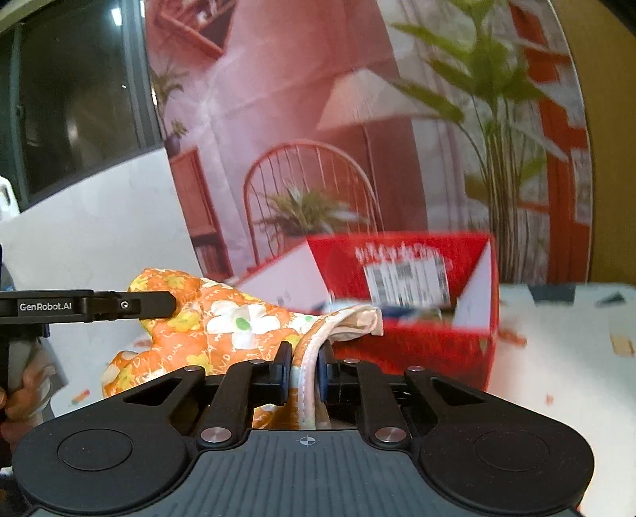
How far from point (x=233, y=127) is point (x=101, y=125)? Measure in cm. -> Going straight from point (x=101, y=125) to point (x=233, y=127) covers 91.0 cm.
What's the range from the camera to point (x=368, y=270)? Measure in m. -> The estimated depth of point (x=368, y=270) from the camera is 0.460 m.
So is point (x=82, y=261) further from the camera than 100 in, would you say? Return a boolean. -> false
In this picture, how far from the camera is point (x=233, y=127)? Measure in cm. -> The camera is separated from point (x=233, y=127) by 75.7 cm.
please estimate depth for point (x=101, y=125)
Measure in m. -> From the viewpoint of this photo, point (x=101, y=125) is 1.059 m away.
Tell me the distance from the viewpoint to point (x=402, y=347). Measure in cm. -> In camera coordinates, point (x=402, y=347) has a depth of 21.5 cm.
